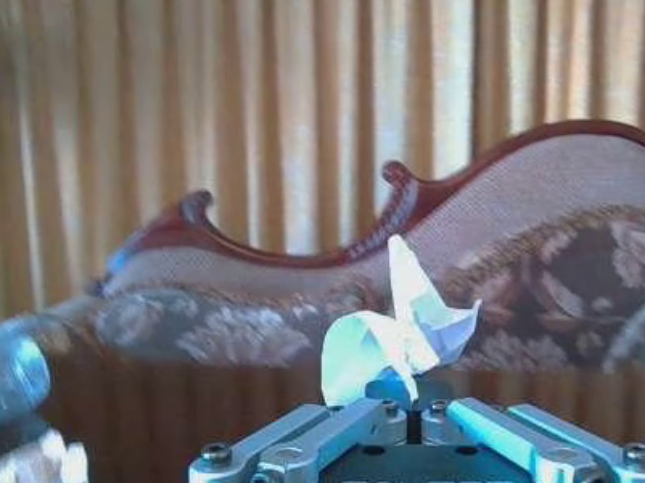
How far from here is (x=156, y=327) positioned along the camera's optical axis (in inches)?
61.78

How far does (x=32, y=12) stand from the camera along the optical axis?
2.39 m

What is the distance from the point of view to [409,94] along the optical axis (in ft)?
7.21

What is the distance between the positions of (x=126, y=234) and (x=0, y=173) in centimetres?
53.3

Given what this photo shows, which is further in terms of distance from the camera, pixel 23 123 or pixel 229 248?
pixel 23 123

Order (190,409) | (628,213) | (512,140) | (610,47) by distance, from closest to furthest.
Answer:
(190,409)
(628,213)
(512,140)
(610,47)

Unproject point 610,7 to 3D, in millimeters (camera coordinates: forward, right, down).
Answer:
(2088, 992, -808)

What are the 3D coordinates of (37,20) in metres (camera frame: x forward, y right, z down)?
(2.392, -1.038, -0.812)

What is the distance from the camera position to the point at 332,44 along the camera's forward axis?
7.290 ft

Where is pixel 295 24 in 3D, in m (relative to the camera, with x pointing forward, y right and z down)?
(2.236, -0.092, -0.764)

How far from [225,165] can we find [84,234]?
0.63m

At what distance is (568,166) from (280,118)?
108.0 centimetres

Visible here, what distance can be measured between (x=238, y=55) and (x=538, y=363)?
1519 mm

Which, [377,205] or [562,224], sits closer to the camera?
[562,224]

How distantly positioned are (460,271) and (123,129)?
4.874 feet

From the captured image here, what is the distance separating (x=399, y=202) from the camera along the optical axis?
5.753ft

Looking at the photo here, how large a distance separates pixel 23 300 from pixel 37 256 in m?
0.19

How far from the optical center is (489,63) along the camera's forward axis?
7.075ft

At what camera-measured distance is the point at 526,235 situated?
1.45 metres

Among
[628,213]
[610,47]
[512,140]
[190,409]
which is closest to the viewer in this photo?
[190,409]

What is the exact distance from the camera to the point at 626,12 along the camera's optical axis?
208.0cm

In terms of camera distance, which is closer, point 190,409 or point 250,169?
point 190,409

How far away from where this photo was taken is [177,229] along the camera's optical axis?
1837 mm
